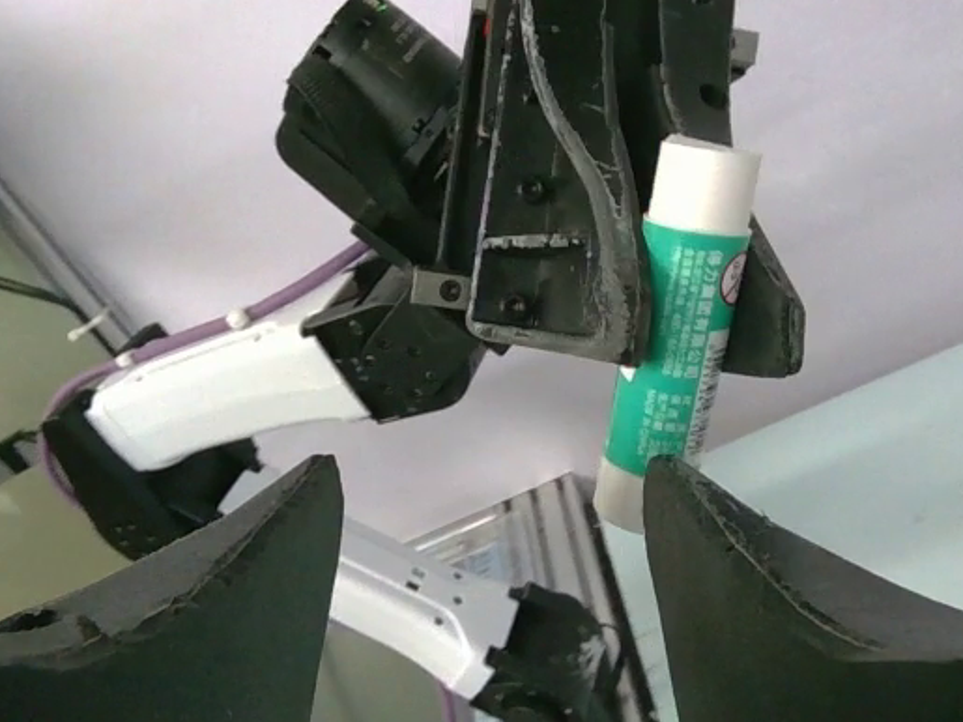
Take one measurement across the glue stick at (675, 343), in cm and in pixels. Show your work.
Actual size ≈ 6.8 cm
Opposite edges: (641, 530), (712, 144)
Size in the image = √((712 - 641)² + (530 - 144)²) = 392 px
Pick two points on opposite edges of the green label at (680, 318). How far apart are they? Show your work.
Actual size ≈ 3.8 cm
Opposite edges: (657, 454), (695, 235)
Size in the image = √((695 - 657)² + (454 - 235)²) = 222 px
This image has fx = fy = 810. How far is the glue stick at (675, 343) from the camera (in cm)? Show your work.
Distance = focal length · actual size / size in the image = 810 · 6.8 / 392 = 14.1 cm
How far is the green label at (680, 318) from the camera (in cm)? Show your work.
Distance = focal length · actual size / size in the image = 810 · 3.8 / 222 = 13.9 cm
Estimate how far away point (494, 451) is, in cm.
81.5
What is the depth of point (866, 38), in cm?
63.7
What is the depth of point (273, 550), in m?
0.101
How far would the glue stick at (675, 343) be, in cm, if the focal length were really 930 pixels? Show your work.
Distance = focal length · actual size / size in the image = 930 · 6.8 / 392 = 16.1 cm
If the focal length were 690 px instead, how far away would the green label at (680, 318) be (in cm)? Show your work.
Distance = focal length · actual size / size in the image = 690 · 3.8 / 222 = 11.8 cm
